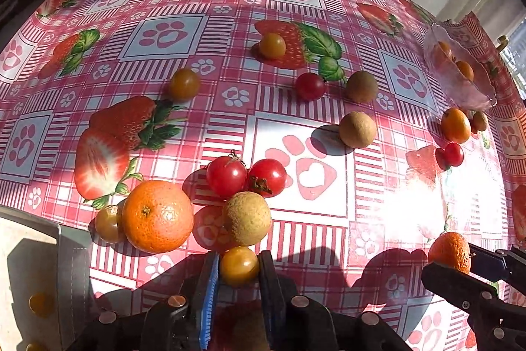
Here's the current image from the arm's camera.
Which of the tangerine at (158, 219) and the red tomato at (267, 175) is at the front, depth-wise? tangerine
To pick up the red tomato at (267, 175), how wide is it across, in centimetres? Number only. 2.1
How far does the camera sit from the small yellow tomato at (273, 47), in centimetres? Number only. 15.2
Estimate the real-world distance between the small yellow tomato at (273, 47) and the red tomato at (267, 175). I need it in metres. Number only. 0.111
